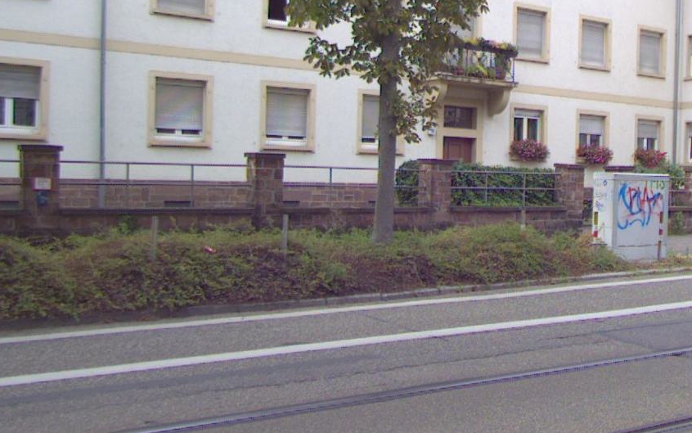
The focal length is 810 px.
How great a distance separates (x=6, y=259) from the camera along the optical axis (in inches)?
340

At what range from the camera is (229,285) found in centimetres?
924

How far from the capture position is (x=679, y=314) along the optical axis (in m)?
8.16

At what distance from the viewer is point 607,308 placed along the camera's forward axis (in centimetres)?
835

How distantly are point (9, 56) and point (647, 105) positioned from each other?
1981cm

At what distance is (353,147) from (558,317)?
47.6 feet

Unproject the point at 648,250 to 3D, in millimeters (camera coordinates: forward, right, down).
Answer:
(13505, 5263, 570)

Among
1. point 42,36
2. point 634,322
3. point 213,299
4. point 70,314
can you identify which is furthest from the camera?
point 42,36

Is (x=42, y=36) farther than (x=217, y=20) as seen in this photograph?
No

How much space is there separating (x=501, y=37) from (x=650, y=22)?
7630 millimetres

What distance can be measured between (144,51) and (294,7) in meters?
8.40

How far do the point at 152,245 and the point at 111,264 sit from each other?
530mm

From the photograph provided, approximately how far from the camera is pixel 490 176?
57.4 feet

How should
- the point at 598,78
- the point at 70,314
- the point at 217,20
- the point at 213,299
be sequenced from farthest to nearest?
the point at 598,78, the point at 217,20, the point at 213,299, the point at 70,314

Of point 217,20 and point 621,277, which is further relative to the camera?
point 217,20

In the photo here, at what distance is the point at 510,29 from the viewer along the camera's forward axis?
24.2m

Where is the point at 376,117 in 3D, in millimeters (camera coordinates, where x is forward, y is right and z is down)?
(10988, 432, -1295)

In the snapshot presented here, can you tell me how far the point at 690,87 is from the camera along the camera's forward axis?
2712 centimetres

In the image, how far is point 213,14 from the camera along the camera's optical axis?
65.9 feet

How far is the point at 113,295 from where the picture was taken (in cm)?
869

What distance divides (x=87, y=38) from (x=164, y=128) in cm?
257

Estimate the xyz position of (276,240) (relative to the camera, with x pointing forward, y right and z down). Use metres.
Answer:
(10.19, -0.82, 0.28)

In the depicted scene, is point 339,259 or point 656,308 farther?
point 339,259
